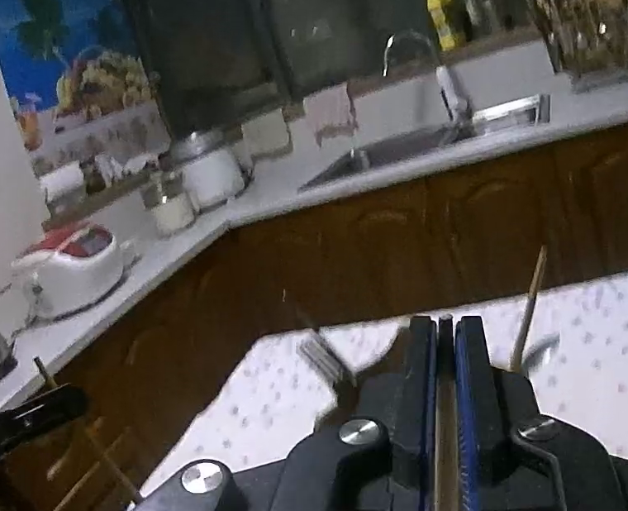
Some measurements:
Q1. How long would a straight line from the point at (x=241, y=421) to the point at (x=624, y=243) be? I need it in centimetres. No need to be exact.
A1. Approximately 111 centimetres.

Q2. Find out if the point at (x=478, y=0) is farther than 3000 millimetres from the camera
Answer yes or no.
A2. no

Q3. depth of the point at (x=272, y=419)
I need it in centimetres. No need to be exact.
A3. Approximately 64 centimetres.

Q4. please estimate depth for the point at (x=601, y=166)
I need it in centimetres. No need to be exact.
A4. 114 centimetres from the camera.

